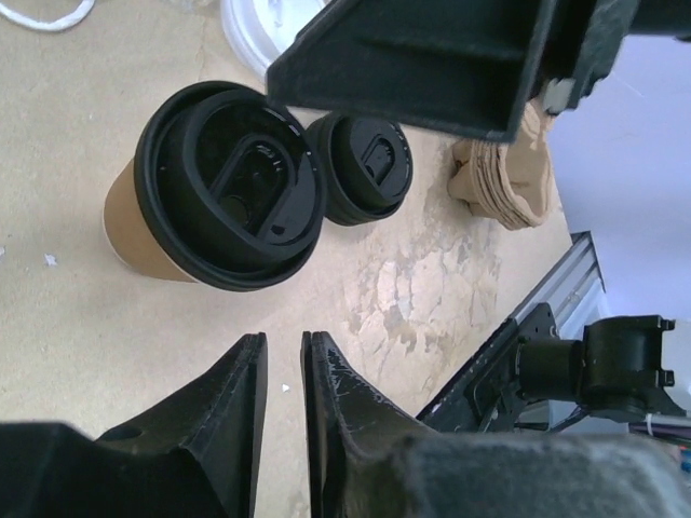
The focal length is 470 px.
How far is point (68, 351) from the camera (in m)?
0.232
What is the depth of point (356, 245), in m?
0.376
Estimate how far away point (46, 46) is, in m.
0.240
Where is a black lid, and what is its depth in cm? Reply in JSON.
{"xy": [229, 182], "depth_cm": 17.5}
